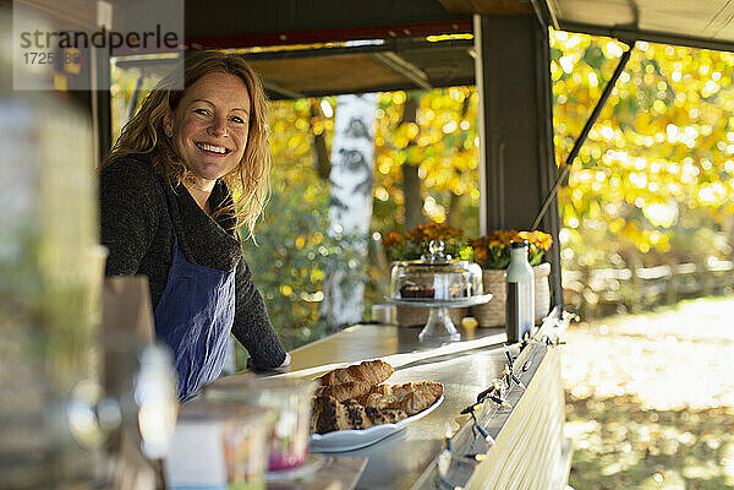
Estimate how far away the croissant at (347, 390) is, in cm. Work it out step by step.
Opposite edges: (315, 395), (371, 387)
Physical span ≈ 10.1 cm
Apparent span = sqrt((371 - 315)^2 + (395 - 387)^2) = 57 px
Focal length ≈ 830 px
Depth = focal length * physical span / apparent span = 830 * 10.1 / 57 = 147.1 cm
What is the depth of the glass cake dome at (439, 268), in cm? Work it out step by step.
Opposite edges: (389, 297), (490, 296)
Physical span ≈ 33.6 cm
Apparent span = sqrt((490 - 389)^2 + (297 - 296)^2) = 101 px
Depth = focal length * physical span / apparent span = 830 * 33.6 / 101 = 276.1 cm
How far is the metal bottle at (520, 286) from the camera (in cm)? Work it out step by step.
Opposite edges: (520, 241), (520, 342)
Physical span ≈ 32.1 cm
Apparent span = 342 - 241 = 101 px
Depth = focal length * physical span / apparent span = 830 * 32.1 / 101 = 263.8 cm
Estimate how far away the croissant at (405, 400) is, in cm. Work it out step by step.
Opposite edges: (356, 399), (443, 394)
Physical span ≈ 15.4 cm
Apparent span = sqrt((443 - 356)^2 + (399 - 394)^2) = 87 px
Depth = focal length * physical span / apparent span = 830 * 15.4 / 87 = 146.9 cm
